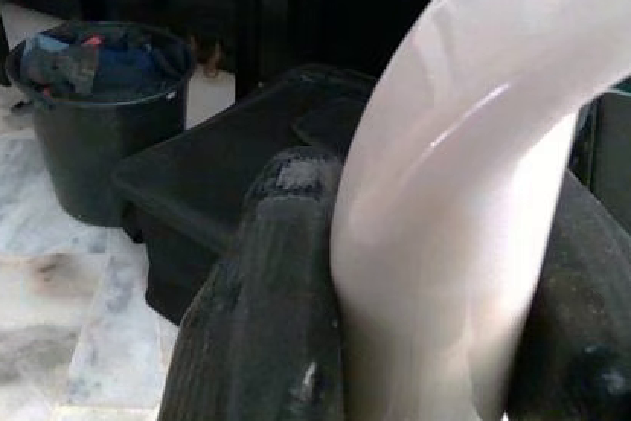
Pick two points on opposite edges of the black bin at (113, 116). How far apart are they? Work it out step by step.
Physical span ≈ 25.0 cm
Opposite edges: (39, 146), (187, 87)
Span in pixels = √((187 - 39)² + (146 - 87)²) = 159 px
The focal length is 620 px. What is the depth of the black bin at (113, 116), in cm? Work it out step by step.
Distance from the camera = focal length · physical span / span in pixels = 620 · 25.0 / 159 = 97.5 cm
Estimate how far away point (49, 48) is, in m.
0.958
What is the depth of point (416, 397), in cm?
6.7
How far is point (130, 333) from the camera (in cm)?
88.1
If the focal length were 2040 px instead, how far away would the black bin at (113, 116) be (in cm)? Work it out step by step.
Distance from the camera = focal length · physical span / span in pixels = 2040 · 25.0 / 159 = 320.8 cm
